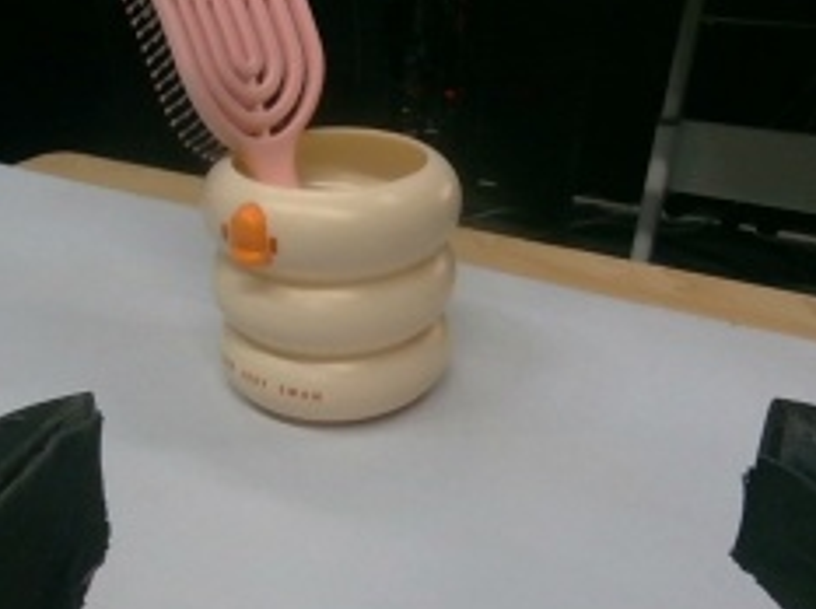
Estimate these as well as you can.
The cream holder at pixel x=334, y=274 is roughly 9.5 centimetres across.
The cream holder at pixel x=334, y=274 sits 27.6 centimetres from the camera.
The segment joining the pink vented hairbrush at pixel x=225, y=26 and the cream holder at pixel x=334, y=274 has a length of 10.2 centimetres.
